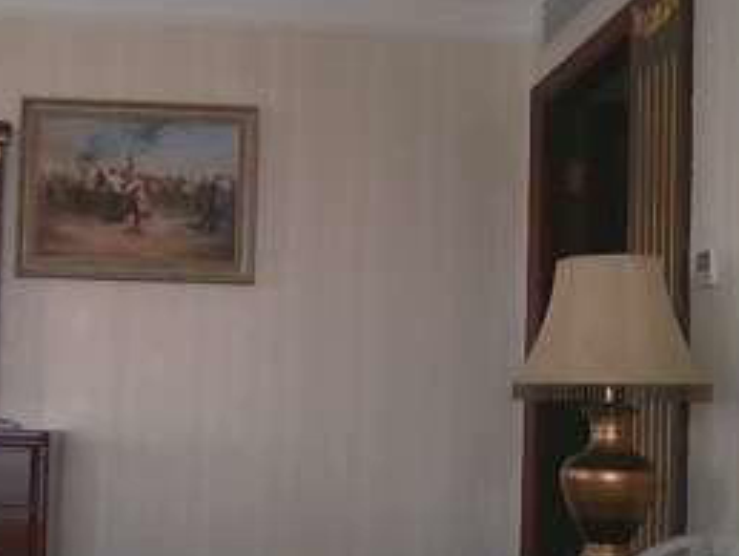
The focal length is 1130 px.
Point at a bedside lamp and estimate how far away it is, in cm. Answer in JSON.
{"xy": [611, 342], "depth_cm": 241.3}
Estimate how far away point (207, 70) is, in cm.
380.4
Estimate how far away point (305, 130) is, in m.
3.81
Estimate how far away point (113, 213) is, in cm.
375.3
